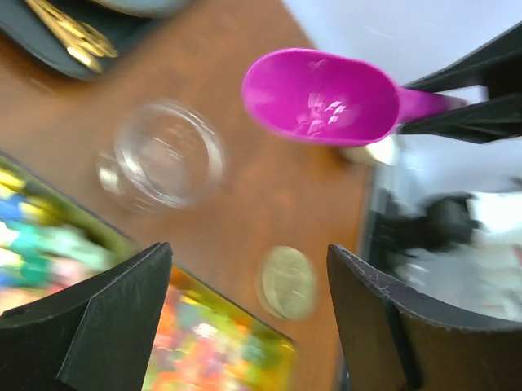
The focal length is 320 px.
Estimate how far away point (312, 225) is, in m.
0.449
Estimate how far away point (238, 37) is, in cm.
44.4
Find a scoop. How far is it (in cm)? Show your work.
Pixel: (311, 95)
Endpoints: (341, 146), (362, 61)
Size in the image = √((362 - 341)² + (146 - 61)²) = 88 px
Physical size ≈ 5.2 cm
Distance from the camera = focal length · physical size / size in the image = 320 · 5.2 / 88 = 18.9 cm
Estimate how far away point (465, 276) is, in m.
0.874
